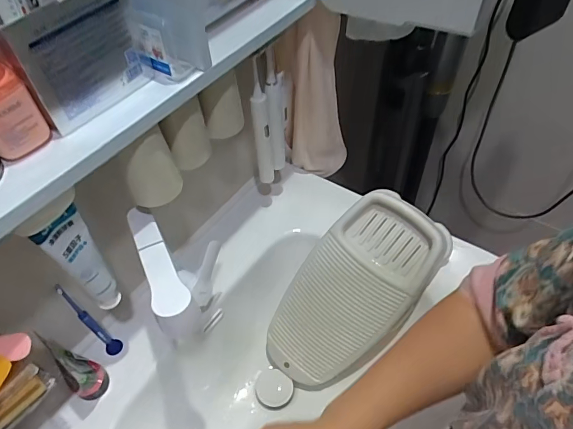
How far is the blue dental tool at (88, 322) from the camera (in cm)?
56.3
